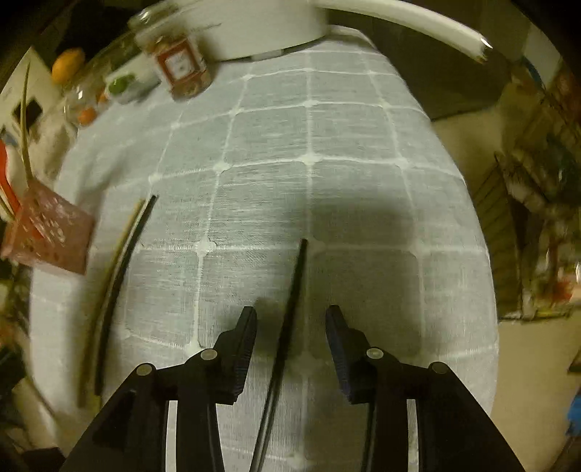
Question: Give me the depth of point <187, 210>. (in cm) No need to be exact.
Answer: 16 centimetres

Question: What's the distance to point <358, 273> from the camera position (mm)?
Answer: 128 millimetres

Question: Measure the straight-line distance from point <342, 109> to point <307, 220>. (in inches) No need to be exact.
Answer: 5 inches

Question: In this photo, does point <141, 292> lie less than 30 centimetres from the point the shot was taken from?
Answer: yep

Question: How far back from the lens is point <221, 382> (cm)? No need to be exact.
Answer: 6 centimetres

